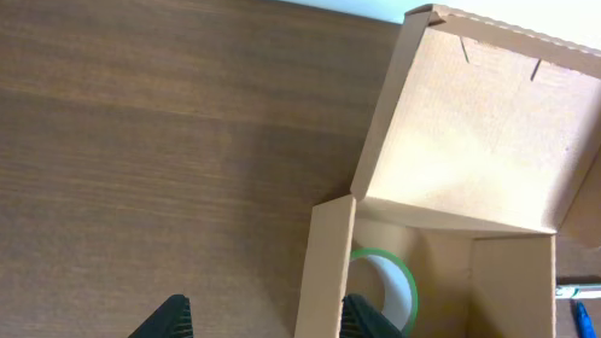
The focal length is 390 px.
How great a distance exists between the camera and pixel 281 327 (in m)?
0.375

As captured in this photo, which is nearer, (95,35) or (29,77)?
(29,77)

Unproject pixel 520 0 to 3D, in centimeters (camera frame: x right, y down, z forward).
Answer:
(23.5, -18.1, 43.8)

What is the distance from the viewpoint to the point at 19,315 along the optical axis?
317mm

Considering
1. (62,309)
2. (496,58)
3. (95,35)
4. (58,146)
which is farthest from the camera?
(95,35)

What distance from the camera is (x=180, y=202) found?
37.3 centimetres

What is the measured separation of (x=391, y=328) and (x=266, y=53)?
391 mm

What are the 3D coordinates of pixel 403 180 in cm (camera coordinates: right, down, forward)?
(8.1, 0.9, 31.5)

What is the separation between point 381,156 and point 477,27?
10.7 cm

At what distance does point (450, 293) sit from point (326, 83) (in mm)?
264

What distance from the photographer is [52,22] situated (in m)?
0.375

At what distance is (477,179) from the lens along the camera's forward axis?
0.328 meters

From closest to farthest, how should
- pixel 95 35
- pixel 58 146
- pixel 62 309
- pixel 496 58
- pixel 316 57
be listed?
pixel 496 58
pixel 62 309
pixel 58 146
pixel 95 35
pixel 316 57

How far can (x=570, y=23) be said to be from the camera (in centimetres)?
47.5

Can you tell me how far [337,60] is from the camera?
45.1cm

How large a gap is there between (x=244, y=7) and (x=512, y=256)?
0.377 m

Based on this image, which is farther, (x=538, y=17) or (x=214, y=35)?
(x=538, y=17)

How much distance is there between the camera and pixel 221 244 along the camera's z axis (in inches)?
14.79

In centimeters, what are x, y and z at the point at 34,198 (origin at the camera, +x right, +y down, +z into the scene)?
(-24.4, 2.7, 33.9)

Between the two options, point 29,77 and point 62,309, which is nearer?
point 62,309

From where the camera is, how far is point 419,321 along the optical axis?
412 mm

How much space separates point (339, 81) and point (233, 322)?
27.8cm

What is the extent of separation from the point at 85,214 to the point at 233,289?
15.6 cm
